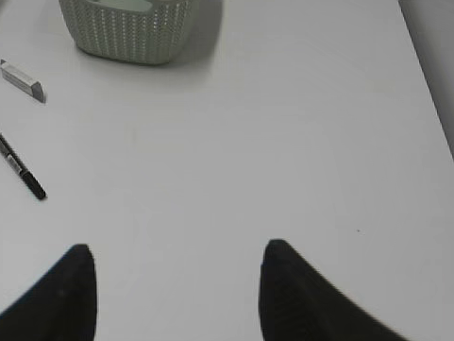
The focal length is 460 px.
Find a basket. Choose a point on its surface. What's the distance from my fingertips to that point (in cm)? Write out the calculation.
Where the fingertips would meet: at (181, 278), depth ≈ 12.1 cm
Basket: at (134, 16), depth ≈ 45.1 cm
Ahead = object depth − fingertip depth = 45.1 − 12.1 = 33.0 cm
Right of the fingertips ≈ -4.9 cm
Down from the fingertips ≈ -18.5 cm
Total distance = √(ahead² + right² + down²) = √(33.0² + (-4.9)² + (-18.5)²) = 38.1 cm
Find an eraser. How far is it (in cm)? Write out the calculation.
Location: (12, 75)
Edges: (0, 67), (44, 94)
Size in pixels = √((44 − 0)² + (94 − 67)²) = 52 px
Actual size ≈ 5.4 cm
Depth = focal length × actual size ÷ size in pixels = 460 × 5.4 ÷ 52 = 47.8 cm
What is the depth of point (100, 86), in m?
0.484
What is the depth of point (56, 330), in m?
0.085
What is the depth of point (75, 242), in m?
0.373
